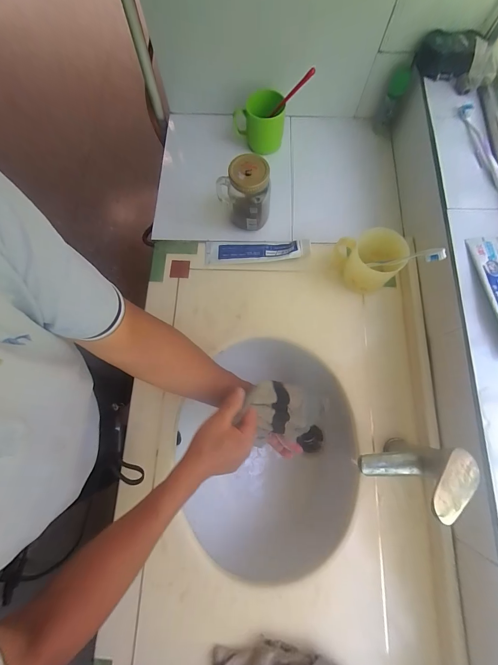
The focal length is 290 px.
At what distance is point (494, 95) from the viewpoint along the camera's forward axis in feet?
1.72

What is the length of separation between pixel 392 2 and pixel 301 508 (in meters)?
0.99

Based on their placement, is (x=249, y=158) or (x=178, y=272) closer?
(x=249, y=158)

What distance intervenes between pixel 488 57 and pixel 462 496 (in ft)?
2.44

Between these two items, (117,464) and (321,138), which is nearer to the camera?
(117,464)

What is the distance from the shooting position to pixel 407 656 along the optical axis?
17.66 inches

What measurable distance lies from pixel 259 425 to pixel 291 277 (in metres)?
0.30

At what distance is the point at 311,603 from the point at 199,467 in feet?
1.03

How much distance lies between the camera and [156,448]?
1.921 ft

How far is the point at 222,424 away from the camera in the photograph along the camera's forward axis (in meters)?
0.40

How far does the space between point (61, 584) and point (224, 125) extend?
87.6 cm

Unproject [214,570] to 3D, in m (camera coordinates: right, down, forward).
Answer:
(-0.057, 0.391, 0.497)

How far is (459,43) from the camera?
0.53 meters

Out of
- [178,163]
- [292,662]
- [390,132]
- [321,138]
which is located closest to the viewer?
[292,662]

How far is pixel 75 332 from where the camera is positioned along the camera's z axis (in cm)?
29.8

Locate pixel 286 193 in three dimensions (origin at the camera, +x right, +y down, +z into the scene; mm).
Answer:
(90, -341, 711)

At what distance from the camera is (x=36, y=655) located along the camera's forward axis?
0.909 feet

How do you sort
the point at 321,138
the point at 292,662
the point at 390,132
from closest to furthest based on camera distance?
the point at 292,662 → the point at 390,132 → the point at 321,138

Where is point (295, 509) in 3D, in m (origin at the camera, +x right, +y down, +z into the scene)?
(0.091, 0.352, 0.597)

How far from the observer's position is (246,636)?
467 mm

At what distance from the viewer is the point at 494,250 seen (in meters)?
0.45

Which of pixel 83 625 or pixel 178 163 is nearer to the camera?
pixel 83 625

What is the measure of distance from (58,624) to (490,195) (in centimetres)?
80.4
